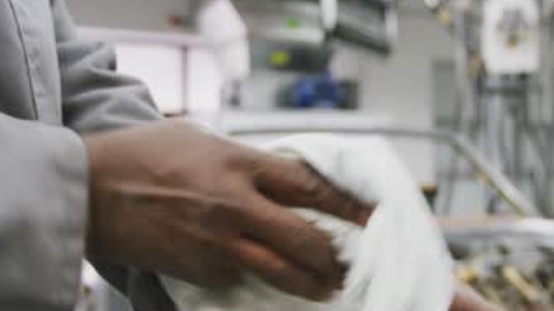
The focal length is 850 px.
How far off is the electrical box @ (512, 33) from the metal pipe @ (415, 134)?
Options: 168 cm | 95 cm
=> 95 cm
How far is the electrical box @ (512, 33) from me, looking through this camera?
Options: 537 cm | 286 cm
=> 286 cm
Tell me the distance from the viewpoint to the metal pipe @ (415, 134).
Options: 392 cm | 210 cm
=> 210 cm
